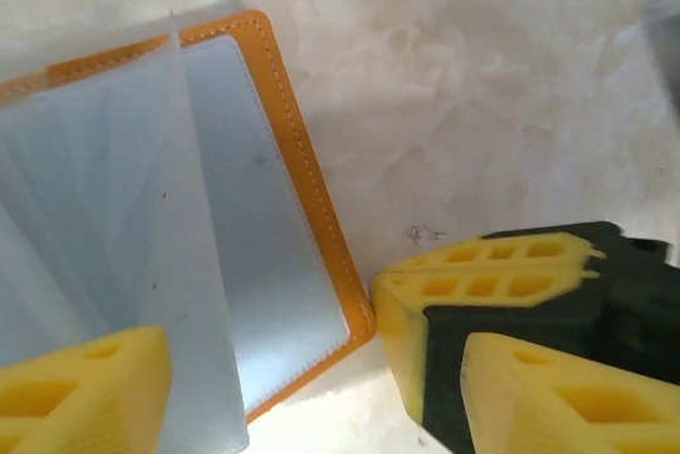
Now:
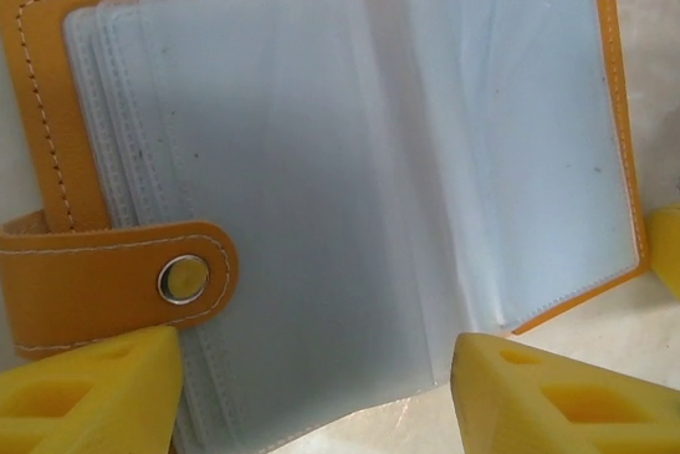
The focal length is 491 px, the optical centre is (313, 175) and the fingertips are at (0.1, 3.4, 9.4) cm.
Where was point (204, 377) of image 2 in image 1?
out of view
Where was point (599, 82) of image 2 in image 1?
[276, 166]
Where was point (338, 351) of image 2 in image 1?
out of view
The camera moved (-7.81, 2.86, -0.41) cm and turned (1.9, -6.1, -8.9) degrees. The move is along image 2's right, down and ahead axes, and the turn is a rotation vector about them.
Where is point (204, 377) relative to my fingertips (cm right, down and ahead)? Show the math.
In image 1: out of view, so can't triangulate
Depth ≈ 9.6 cm
Right of the camera = (x - centre x) × depth / focal length = (204 - 313) × 9.6 / 491 = -2.1 cm
Down from the camera = (y - centre y) × depth / focal length = (377 - 175) × 9.6 / 491 = 3.9 cm
Offset = (right, down, depth) - fingertips = (-2.1, 3.9, 9.6) - (0.1, 3.4, 9.4) = (-2.2, 0.5, 0.2) cm
Between the fingers? maybe
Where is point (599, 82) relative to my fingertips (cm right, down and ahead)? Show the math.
In image 1: (276, 166)
Lens distortion: small
With the camera's turn undone = (276, 166) rotated by (-1.9, 6.1, 8.9) degrees = (329, 181)
Disparity in x = 329 - 599 = -270 px
Pixels from centre = 329 - 313 = 16 px
Depth = (focal length × move right - pixels from centre × move ahead) / disparity = (491 × (-7.81) - 16 × (-0.41)) / (-270) = (-3834.71 - (-6.56)) / (-270) = -3828.15 / (-270) = 14.2 cm
Right of the camera = (x - centre x) × depth / focal length = (599 - 313) × 14.2 / 491 = 8.3 cm
Down from the camera = (y - centre y) × depth / focal length = (82 - 175) × 14.2 / 491 = -2.7 cm
Offset = (right, down, depth) - fingertips = (8.3, -2.7, 14.2) - (0.1, 3.4, 9.4) = (8.2, -6.1, 4.8) cm
Between the fingers? no
